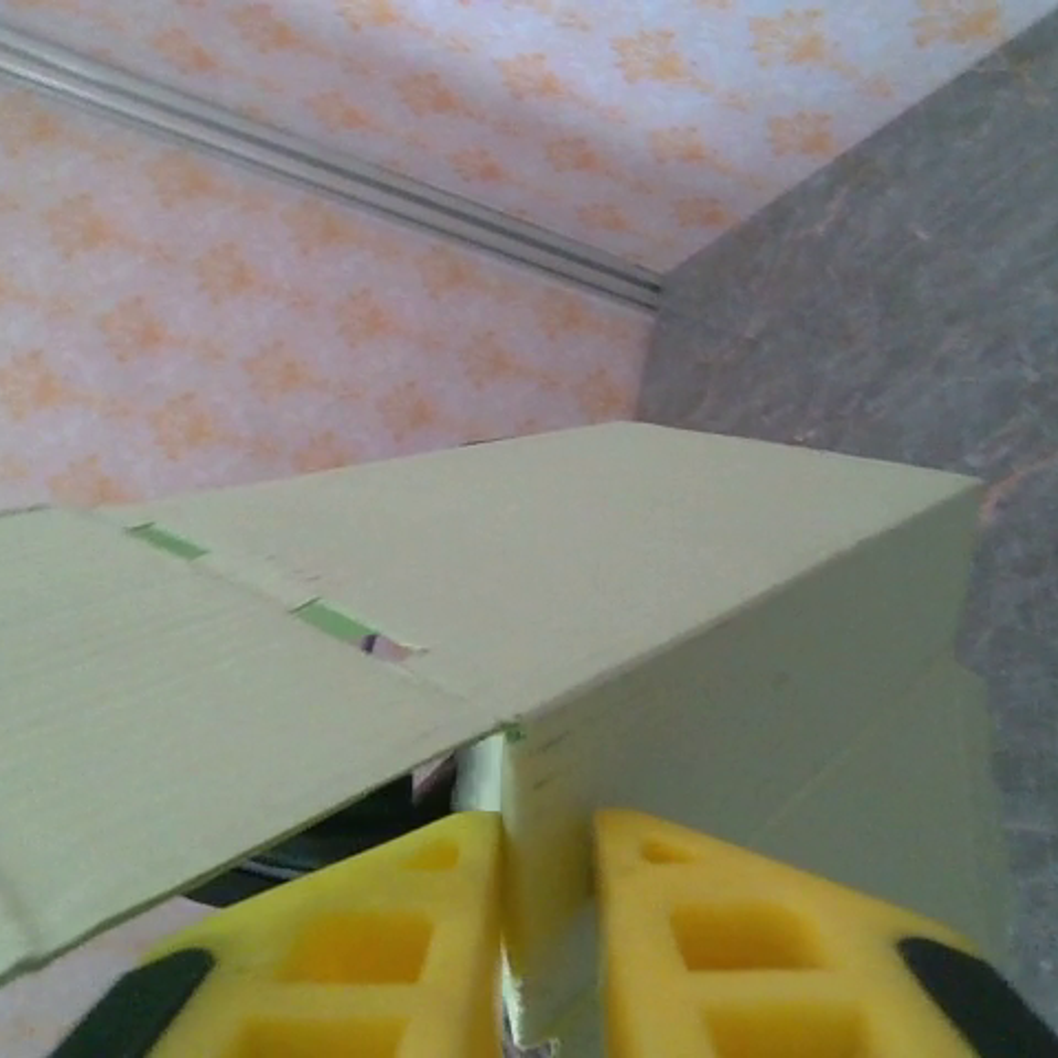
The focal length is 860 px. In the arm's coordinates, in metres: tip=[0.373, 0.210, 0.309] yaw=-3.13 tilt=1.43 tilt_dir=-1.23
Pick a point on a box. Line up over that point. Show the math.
Box: pixel (560, 554)
Going straight down, the gripper lands at: (550, 845)
Error right in the image: about -0.003 m
Error up in the image: about 0.046 m
Image right, in the arm's axes = (cos(yaw), sin(yaw)) = (cos(-3.13), sin(-3.13)) = (-1.000, -0.012)
Image up, in the arm's axes = (-sin(yaw), cos(yaw)) = (0.012, -1.000)
Move = error right * image right + error up * image up = -0.003 * (-1.000, -0.012) + 0.046 * (0.012, -1.000) = (0.004, -0.046) m
Target = tip + move = (0.373, 0.210) + (0.004, -0.046) = (0.377, 0.164) m
Length of the move = sqrt(0.004^2 + (-0.046)^2) = 0.046 m
Lined up before the move (within 0.02 m)? 0.046 >= 0.02, so no
